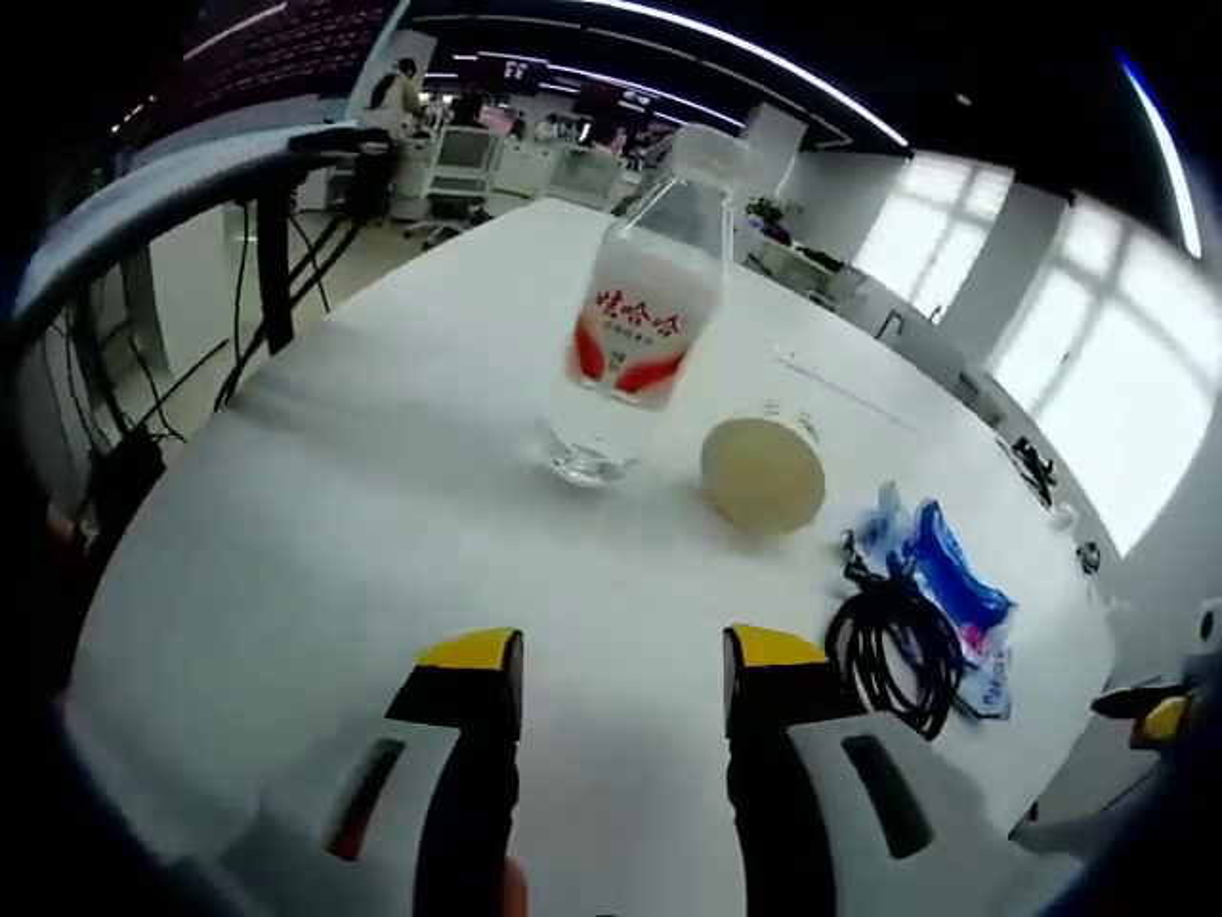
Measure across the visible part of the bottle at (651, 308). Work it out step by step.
Real size ≈ 4.8 cm
Edges: (589, 288), (706, 326)
Size in the image = √((706 - 589)² + (326 - 288)²) = 123 px
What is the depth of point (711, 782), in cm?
11.9
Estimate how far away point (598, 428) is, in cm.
18.5
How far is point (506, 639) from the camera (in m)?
0.098
